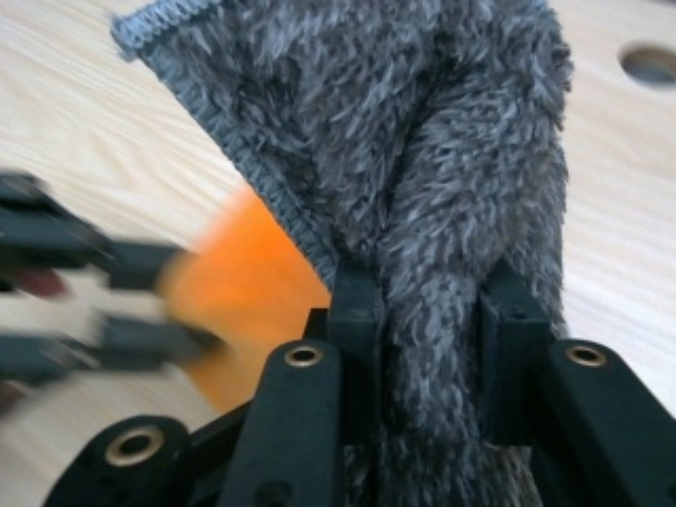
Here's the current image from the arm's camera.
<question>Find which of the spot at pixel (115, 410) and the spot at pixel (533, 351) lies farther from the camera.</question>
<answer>The spot at pixel (115, 410)</answer>
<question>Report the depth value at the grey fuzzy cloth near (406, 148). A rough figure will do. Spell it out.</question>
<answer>Three inches</answer>
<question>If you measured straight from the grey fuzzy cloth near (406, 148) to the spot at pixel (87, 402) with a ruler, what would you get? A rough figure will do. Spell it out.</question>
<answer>Nine inches</answer>
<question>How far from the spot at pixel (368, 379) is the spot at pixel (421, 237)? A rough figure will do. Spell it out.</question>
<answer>One inch</answer>
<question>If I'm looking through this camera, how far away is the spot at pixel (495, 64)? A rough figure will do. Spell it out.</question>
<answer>Three inches</answer>
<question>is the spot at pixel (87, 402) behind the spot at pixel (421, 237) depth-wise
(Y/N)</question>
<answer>Y</answer>
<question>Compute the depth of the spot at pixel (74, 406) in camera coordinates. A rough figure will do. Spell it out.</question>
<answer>Nine inches</answer>
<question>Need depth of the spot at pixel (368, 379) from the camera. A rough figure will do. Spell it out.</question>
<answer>Three inches</answer>
